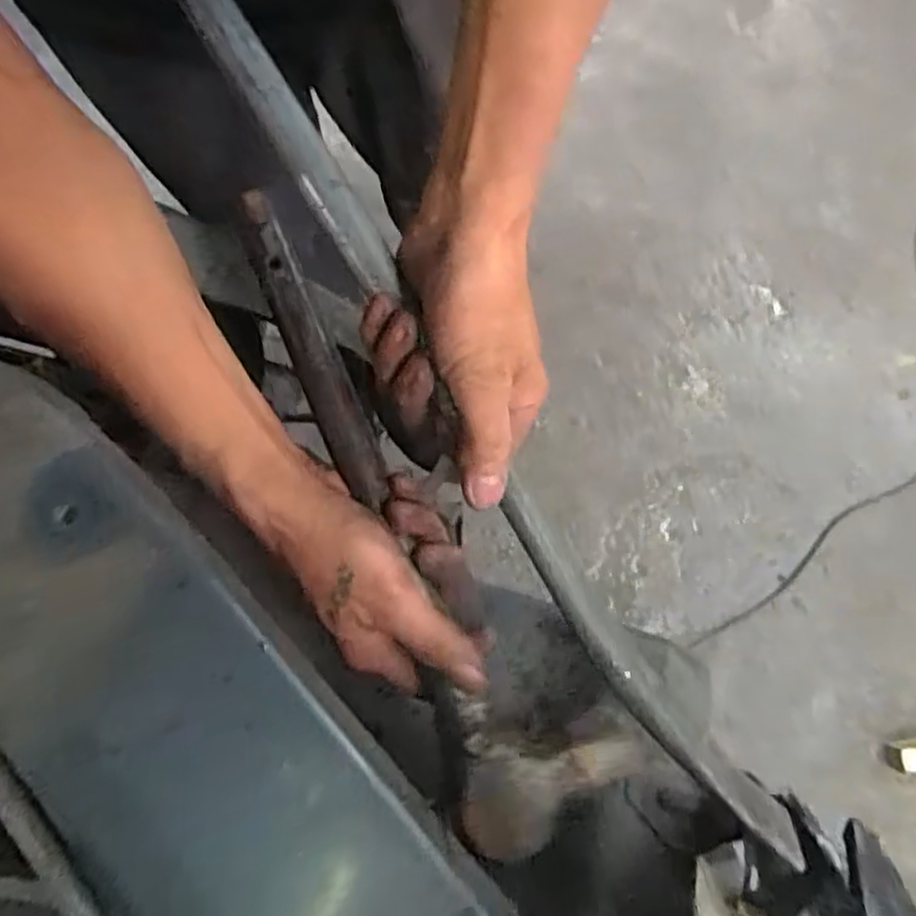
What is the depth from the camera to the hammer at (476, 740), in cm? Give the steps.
Edge pixels: (240, 201), (636, 774)
Actual size parallel to the image plane ≈ 36.5 cm
Apparent size = sqrt((636 - 240)^2 + (774 - 201)^2) = 697 px
Focal length ≈ 690 px
Depth = focal length * actual size / apparent size = 690 * 36.5 / 697 = 36.1 cm
